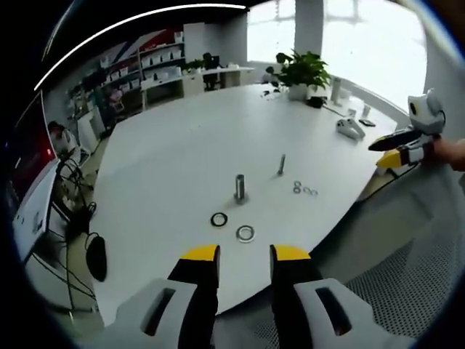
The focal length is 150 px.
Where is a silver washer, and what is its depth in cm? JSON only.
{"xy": [245, 233], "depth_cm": 28.1}
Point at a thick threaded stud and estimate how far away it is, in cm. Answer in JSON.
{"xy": [240, 187], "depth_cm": 30.2}
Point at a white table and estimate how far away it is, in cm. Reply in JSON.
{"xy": [182, 145], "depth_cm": 50.4}
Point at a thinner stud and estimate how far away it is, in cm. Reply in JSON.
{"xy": [281, 164], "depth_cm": 36.9}
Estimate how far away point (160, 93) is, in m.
3.907
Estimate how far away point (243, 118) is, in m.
0.646
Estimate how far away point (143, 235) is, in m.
0.269
